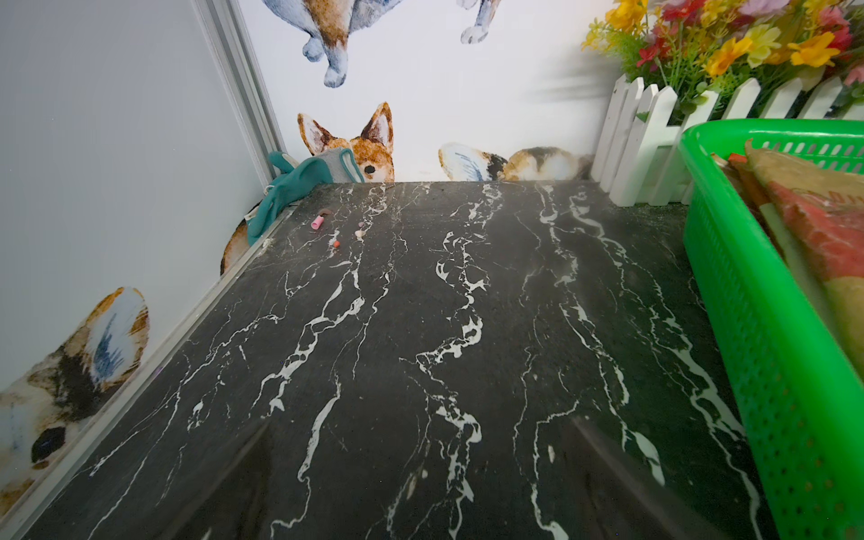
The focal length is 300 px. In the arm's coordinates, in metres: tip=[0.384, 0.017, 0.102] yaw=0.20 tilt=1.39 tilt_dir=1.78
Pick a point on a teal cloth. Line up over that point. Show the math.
Teal cloth: pixel (289, 185)
Where the gripper would land: (434, 530)
Error right in the picture ≈ -0.201 m
Error up in the picture ≈ 0.373 m
Picture right, in the arm's axes = (cos(yaw), sin(yaw)) = (cos(0.20), sin(0.20)) = (0.980, 0.199)
Picture up, in the arm's axes = (-sin(yaw), cos(yaw)) = (-0.199, 0.980)
Move = error right × picture right + error up × picture up = -0.201 × (0.980, 0.199) + 0.373 × (-0.199, 0.980) = (-0.271, 0.326) m
Target = tip + move = (0.384, 0.017) + (-0.271, 0.326) = (0.113, 0.343) m
Length of the move = √((-0.271)² + 0.326²) = 0.424 m
Lined up before moving (within 0.02 m)? 0.424 ≥ 0.02, so no
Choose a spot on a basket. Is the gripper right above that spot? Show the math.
Basket: pixel (770, 374)
Where the gripper would land: (434, 530)
Error right in the picture ≈ 0.163 m
Error up in the picture ≈ 0.039 m
Picture right, in the arm's axes = (cos(yaw), sin(yaw)) = (cos(0.20), sin(0.20)) = (0.980, 0.199)
Picture up, in the arm's axes = (-sin(yaw), cos(yaw)) = (-0.199, 0.980)
Move = error right × picture right + error up × picture up = 0.163 × (0.980, 0.199) + 0.039 × (-0.199, 0.980) = (0.152, 0.071) m
Target = tip + move = (0.384, 0.017) + (0.152, 0.071) = (0.536, 0.088) m
Length of the move = √(0.152² + 0.071²) = 0.168 m
Lined up (within 0.02 m)? 0.168 ≥ 0.02, so no
